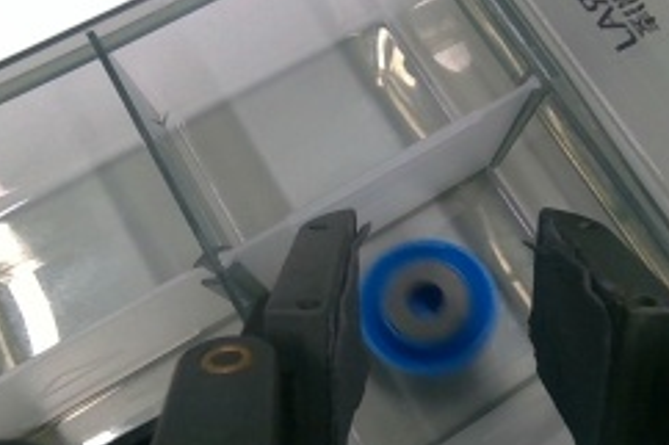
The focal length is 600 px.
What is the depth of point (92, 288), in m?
0.133
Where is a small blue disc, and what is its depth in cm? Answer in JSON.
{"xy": [427, 297], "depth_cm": 12.4}
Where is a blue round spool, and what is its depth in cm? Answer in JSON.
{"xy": [421, 357], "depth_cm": 12.0}
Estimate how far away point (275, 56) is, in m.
0.151
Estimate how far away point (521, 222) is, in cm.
14.2
